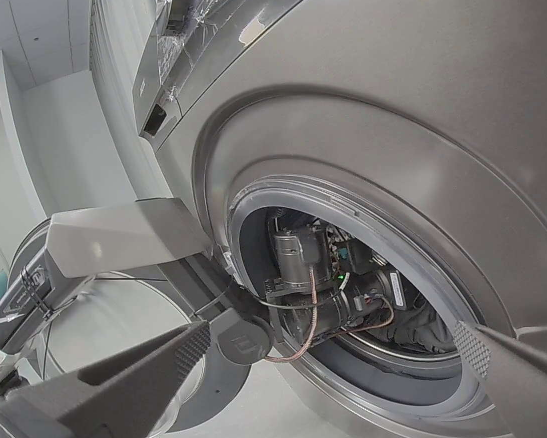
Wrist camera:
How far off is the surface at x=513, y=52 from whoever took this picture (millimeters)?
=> ~51 millimeters.
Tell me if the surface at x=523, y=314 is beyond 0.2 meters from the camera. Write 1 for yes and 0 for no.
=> 0
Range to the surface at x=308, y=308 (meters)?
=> ~0.263 meters.
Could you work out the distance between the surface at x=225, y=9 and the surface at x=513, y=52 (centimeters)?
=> ~15.7 centimeters.
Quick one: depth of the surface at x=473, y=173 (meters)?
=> ~0.087 meters.
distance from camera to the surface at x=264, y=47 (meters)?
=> ~0.131 meters.
